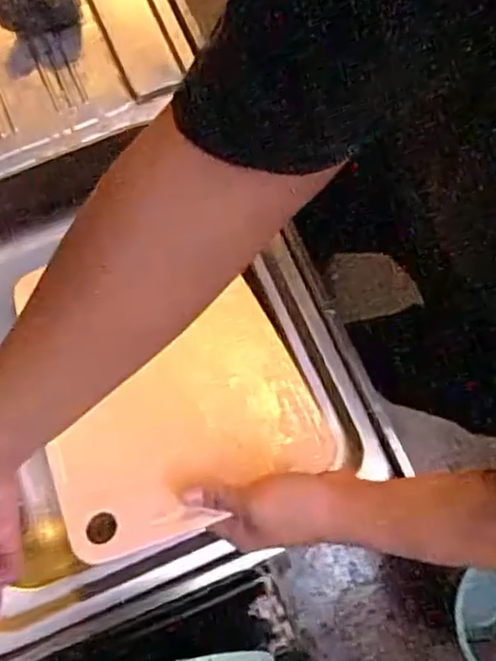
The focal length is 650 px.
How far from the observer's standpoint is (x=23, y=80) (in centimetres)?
68.6

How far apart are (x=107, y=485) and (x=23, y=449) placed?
181mm

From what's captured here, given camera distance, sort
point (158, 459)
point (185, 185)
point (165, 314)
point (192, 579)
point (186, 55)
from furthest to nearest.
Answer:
1. point (186, 55)
2. point (192, 579)
3. point (158, 459)
4. point (165, 314)
5. point (185, 185)

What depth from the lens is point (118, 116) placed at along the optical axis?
70.8 cm

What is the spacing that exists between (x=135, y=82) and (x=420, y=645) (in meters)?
1.226

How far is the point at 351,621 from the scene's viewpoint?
1.439 meters

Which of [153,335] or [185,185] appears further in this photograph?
[153,335]

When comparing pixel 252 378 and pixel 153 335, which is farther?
pixel 252 378

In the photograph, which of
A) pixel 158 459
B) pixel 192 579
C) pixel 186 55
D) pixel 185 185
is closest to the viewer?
pixel 185 185

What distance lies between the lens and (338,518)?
0.493 meters

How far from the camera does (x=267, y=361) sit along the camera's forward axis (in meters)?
0.614

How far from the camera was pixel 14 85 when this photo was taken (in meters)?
0.683

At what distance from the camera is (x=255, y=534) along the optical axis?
520 millimetres

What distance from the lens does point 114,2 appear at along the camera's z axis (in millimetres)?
718

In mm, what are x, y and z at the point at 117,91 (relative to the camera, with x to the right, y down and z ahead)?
(-150, -273, 707)

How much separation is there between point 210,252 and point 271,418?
0.950ft

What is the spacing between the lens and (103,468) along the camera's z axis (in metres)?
0.573

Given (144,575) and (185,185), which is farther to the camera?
(144,575)

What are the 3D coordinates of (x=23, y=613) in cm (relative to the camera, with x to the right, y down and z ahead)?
(-21.9, 27.1, 62.1)

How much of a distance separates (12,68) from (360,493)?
56.5 centimetres

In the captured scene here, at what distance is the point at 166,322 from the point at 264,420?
259mm

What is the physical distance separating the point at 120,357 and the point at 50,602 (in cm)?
38.0

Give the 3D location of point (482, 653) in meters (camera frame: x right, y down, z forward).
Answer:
(0.413, 0.587, 1.345)
